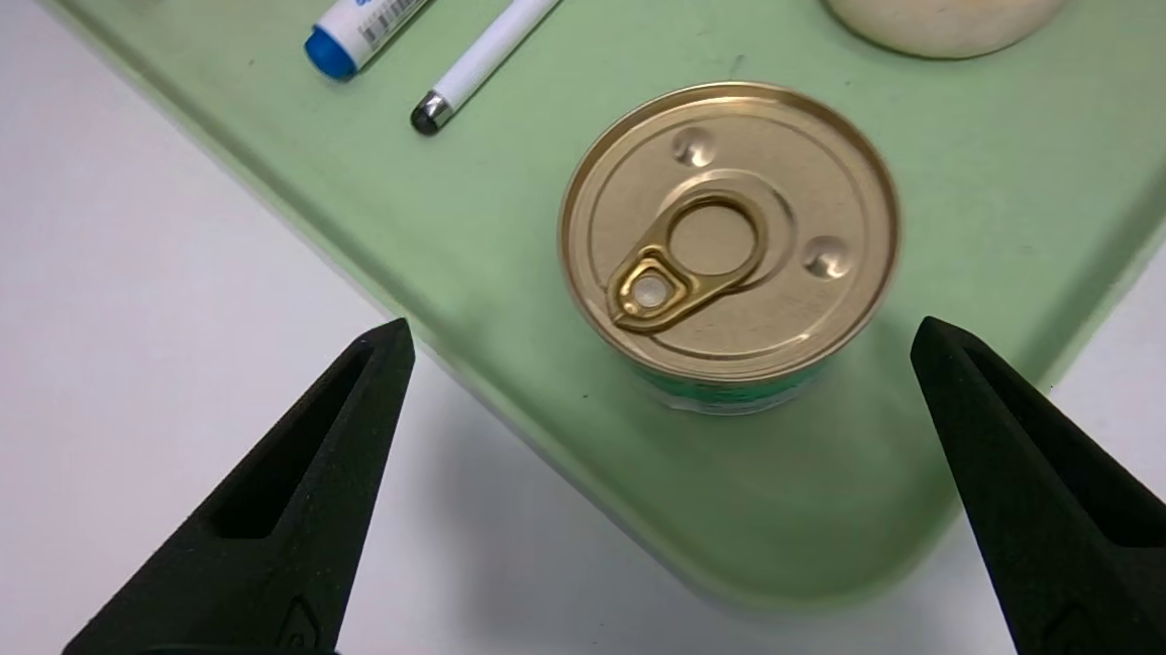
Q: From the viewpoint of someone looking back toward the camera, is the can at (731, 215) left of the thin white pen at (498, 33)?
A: Yes
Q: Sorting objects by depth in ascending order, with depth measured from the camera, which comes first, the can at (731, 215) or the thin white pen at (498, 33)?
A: The can
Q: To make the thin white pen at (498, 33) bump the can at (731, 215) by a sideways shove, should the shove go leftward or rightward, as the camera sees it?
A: Rightward
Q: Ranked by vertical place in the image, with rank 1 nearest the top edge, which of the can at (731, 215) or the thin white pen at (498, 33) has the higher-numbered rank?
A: The can
